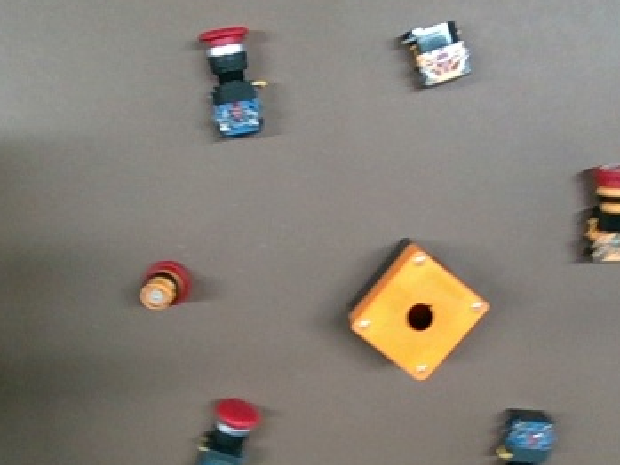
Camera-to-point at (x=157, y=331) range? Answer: 0.583 m
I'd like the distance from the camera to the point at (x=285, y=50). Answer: 0.548 m
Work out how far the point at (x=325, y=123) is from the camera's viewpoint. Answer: 0.557 m
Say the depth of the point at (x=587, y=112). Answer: 0.557 m
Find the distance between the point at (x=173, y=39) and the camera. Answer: 0.546 m
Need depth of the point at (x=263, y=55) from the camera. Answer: 0.548 m
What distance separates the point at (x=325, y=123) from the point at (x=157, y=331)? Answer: 0.224 m
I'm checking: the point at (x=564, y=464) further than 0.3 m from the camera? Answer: yes
